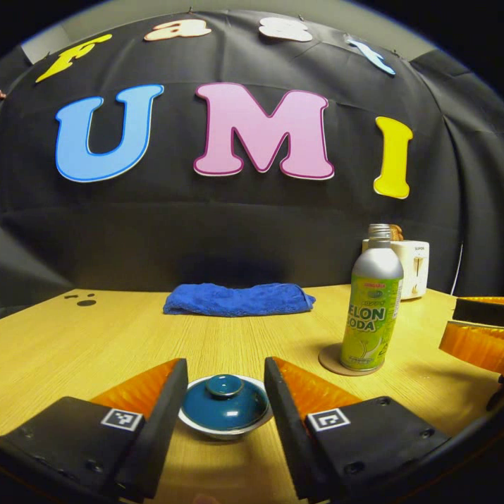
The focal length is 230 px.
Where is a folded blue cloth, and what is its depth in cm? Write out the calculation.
Location: (237, 300)
Opposite edges: (166, 300), (314, 299)
Size in pixels = √((314 − 166)² + (300 − 299)²) = 148 px
Physical size ≈ 31.0 cm
Distance from the camera = focal length × physical size ÷ size in pixels = 230 × 31.0 ÷ 148 = 48.2 cm
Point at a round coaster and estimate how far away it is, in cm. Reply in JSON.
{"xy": [328, 361], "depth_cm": 23.6}
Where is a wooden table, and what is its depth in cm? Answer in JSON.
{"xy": [58, 352], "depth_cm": 24.5}
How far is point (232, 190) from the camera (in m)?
0.509
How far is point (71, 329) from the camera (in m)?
0.334
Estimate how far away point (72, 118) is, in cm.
40.5
